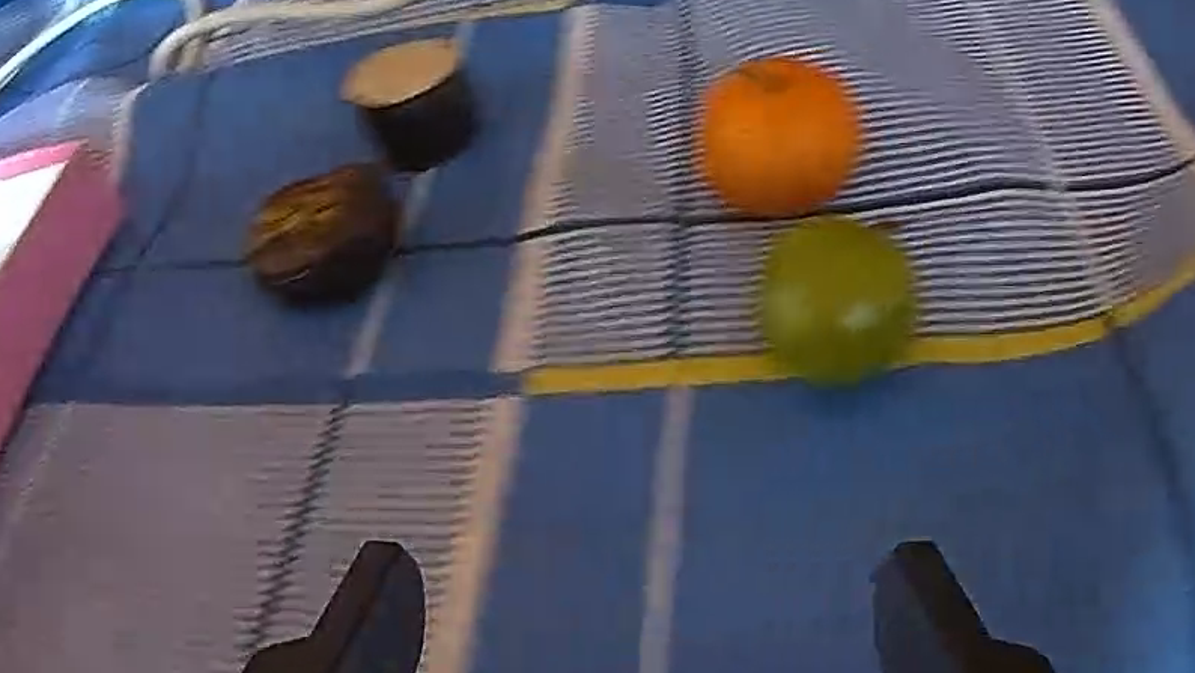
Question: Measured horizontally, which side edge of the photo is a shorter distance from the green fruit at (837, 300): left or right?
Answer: Right

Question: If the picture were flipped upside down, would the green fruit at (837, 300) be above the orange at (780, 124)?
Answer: Yes

